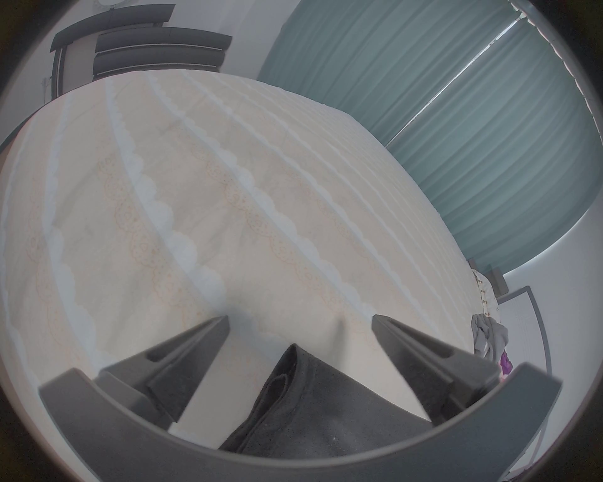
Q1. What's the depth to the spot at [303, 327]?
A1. Estimated at 10.5 cm.

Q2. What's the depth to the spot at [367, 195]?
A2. Estimated at 26.8 cm.

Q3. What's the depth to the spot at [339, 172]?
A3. Estimated at 25.3 cm.

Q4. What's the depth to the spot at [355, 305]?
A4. Estimated at 13.9 cm.

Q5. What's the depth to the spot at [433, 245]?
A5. Estimated at 37.9 cm.

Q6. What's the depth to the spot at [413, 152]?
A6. Estimated at 100.5 cm.

